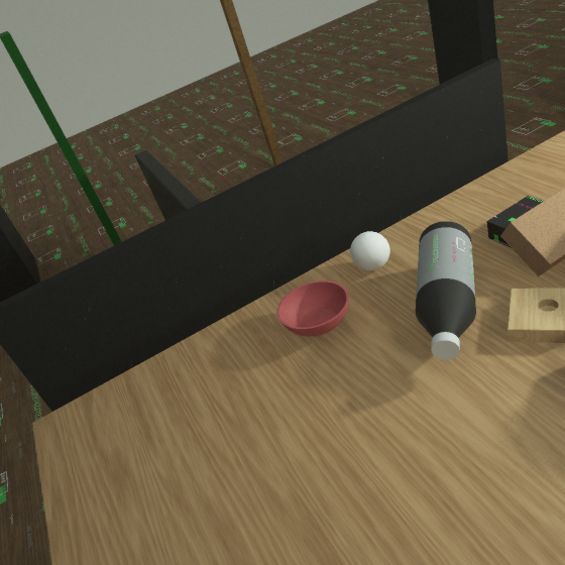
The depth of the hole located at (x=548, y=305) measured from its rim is 10 millimeters.
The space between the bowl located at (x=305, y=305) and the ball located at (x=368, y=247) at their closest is 56 millimeters.
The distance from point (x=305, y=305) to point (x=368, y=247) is 120 millimeters.
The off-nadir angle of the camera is 56 degrees.
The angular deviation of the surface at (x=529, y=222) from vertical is 56 degrees.
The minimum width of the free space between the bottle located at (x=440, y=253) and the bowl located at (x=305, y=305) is 87 millimeters.
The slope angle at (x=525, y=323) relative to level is 0 degrees.
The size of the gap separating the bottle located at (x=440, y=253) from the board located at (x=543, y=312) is 36 millimeters.
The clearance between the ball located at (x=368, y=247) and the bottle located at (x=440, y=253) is 44 millimeters.
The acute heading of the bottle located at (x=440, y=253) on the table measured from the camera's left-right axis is 77 degrees.
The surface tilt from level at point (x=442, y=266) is 2 degrees.
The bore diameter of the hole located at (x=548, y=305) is 22 millimeters.
